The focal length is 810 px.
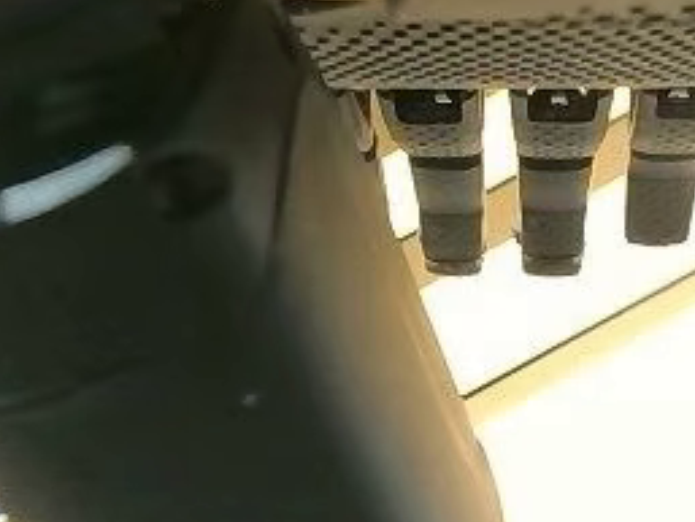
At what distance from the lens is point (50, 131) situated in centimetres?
5.4

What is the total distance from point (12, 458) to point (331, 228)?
0.091 feet

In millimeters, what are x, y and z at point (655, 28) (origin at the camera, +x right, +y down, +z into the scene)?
(27, -20, 72)

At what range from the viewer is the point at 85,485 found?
0.060 metres

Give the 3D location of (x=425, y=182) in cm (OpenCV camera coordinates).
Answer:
(1.5, -1.4, 15.6)

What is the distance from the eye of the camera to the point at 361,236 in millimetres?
66

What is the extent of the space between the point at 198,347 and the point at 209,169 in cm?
1.1

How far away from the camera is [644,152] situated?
0.143 m

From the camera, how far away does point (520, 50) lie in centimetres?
7.9

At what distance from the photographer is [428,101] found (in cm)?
12.7

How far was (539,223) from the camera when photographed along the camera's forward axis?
16.3 centimetres

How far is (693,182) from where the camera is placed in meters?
0.145

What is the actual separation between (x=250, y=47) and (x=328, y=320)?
0.018 metres

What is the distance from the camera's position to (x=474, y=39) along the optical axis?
7.6 cm

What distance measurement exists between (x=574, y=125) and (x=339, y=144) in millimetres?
84

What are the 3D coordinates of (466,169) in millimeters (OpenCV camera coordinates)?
(22, -17, 154)
